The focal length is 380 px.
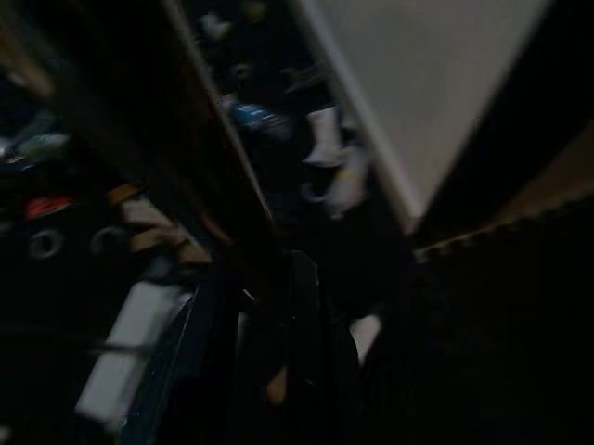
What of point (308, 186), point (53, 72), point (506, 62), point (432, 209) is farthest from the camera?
point (308, 186)

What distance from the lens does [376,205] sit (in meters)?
0.787

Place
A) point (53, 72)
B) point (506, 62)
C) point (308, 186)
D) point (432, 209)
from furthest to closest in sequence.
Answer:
point (308, 186) > point (432, 209) > point (506, 62) > point (53, 72)

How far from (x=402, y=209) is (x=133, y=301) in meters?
0.532

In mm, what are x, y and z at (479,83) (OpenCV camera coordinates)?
(212, -155, 430)

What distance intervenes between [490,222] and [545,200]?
0.141 m

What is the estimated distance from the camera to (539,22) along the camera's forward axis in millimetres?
327

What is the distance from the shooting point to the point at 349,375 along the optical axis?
0.070 m

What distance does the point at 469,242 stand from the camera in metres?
0.754

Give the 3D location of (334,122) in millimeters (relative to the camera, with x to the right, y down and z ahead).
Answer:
(89, -218, 854)

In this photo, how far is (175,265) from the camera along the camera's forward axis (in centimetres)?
76.2

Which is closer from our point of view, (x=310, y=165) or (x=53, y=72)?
(x=53, y=72)

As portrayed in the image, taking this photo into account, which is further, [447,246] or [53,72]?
[447,246]

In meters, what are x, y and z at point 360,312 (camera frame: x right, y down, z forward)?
(0.122, 0.178, 0.700)

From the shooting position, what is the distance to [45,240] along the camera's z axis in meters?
0.824

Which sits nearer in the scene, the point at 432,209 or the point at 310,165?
the point at 432,209

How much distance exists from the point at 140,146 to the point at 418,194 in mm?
663

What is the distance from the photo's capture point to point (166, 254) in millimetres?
768

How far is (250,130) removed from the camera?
872mm

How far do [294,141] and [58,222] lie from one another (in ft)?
1.861

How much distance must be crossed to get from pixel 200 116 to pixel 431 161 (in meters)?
0.576

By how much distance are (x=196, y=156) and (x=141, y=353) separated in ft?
2.049

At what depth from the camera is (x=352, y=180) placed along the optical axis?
765mm
